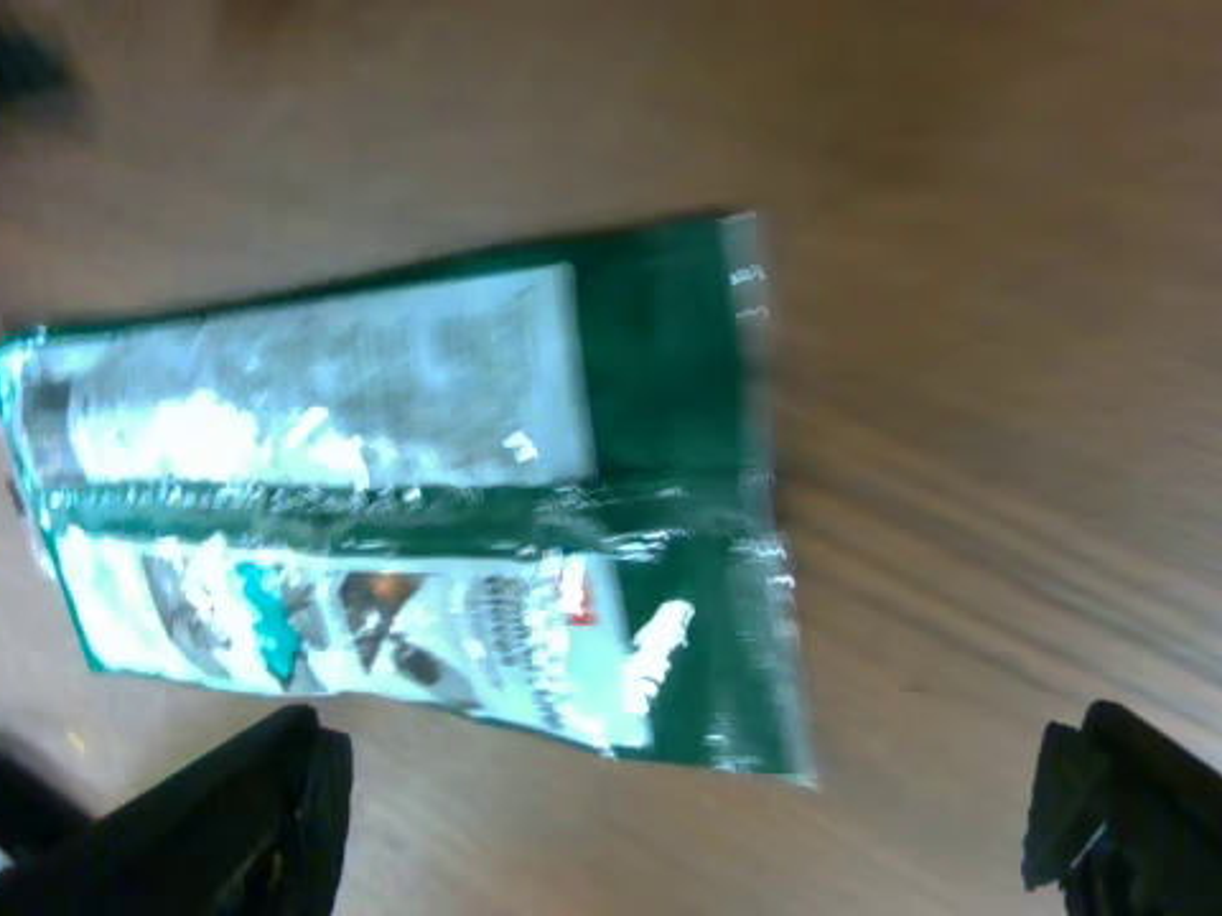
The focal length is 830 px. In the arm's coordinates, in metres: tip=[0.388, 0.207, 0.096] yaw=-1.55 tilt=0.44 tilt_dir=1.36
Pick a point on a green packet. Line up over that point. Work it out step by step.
Green packet: pixel (566, 611)
Where the gripper would land: (842, 479)
Gap right in the image: about -0.071 m
Gap up in the image: about -0.050 m
Image right, in the arm's axes = (cos(yaw), sin(yaw)) = (cos(-1.55), sin(-1.55)) = (0.021, -1.000)
Image up, in the arm's axes = (-sin(yaw), cos(yaw)) = (1.000, 0.021)
Move = gap right * image right + gap up * image up = -0.071 * (0.021, -1.000) + (-0.050) * (1.000, 0.021) = (-0.051, 0.070) m
Target = tip + move = (0.388, 0.207) + (-0.051, 0.070) = (0.337, 0.277) m
Length of the move = sqrt((-0.051)^2 + 0.070^2) = 0.087 m
Already lined up (within 0.02 m)? 0.087 >= 0.02, so no
